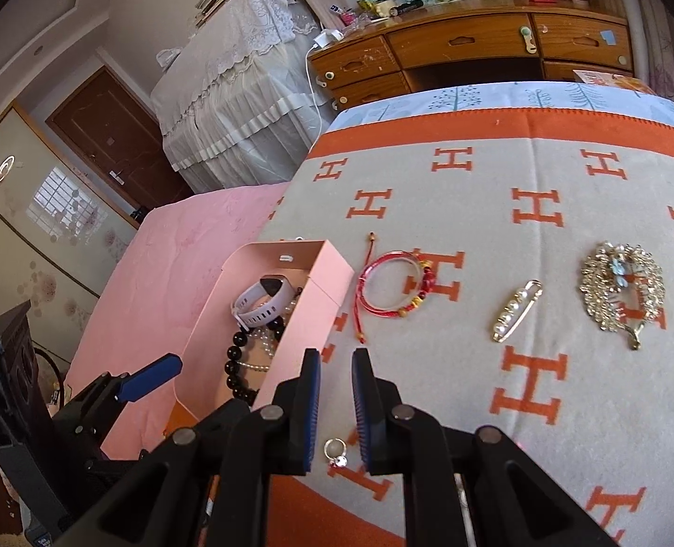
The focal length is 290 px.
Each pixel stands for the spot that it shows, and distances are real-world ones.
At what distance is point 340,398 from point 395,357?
2.06 inches

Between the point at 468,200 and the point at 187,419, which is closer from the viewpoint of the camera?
the point at 468,200

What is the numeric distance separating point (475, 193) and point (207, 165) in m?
1.867

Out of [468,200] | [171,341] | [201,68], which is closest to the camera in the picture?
[468,200]

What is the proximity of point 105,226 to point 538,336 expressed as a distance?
277.1 centimetres

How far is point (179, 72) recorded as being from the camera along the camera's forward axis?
1298 mm

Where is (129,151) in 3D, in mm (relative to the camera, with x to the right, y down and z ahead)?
(-2222, -1337, 2286)

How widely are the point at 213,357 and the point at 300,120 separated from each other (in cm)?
113.1

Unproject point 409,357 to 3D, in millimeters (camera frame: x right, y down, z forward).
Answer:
(52, 59, 192)

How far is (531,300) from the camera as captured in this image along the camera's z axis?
16.6cm

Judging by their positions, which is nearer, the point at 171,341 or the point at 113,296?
the point at 171,341

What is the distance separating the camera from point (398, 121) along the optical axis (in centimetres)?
38.2

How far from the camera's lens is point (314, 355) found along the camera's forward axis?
11.4cm

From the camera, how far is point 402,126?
368 millimetres

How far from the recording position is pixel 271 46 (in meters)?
0.936

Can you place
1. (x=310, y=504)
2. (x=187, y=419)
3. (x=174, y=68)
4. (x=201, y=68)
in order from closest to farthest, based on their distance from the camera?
(x=310, y=504)
(x=187, y=419)
(x=201, y=68)
(x=174, y=68)

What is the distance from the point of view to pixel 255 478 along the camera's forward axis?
5.1cm

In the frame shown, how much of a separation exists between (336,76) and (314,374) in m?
1.172

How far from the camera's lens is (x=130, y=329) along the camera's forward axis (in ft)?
2.703

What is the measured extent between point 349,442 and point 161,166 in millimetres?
3377

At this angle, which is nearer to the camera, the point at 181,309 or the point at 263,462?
the point at 263,462

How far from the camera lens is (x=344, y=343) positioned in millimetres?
227

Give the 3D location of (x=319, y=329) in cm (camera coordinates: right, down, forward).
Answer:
(-1.4, 4.5, 22.8)
